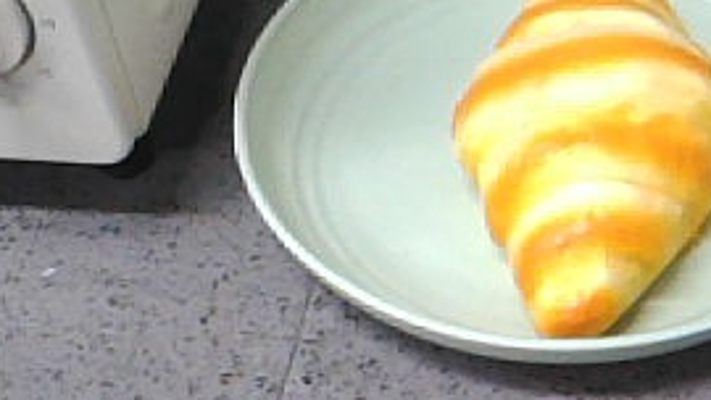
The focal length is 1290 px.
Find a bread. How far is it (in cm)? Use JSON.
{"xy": [604, 132], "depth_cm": 34.4}
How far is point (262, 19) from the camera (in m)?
0.453
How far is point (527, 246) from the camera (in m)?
0.343
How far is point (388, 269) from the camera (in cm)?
37.2
